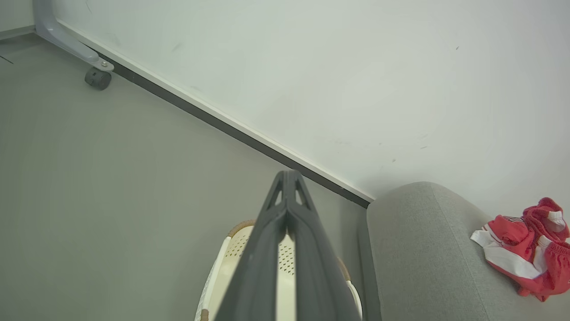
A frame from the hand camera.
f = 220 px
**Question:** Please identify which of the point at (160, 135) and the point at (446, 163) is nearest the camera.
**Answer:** point at (160, 135)

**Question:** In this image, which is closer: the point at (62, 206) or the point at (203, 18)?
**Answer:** point at (62, 206)

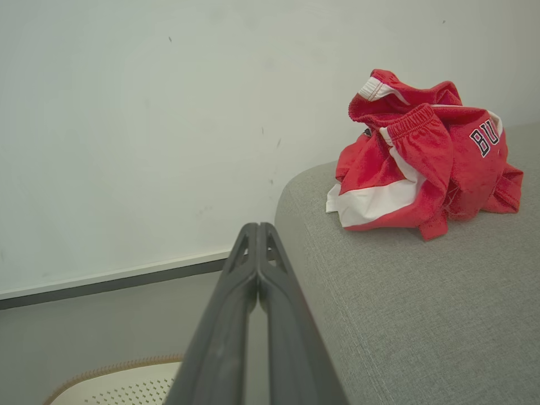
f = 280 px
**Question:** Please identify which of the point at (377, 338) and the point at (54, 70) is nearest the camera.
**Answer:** point at (377, 338)

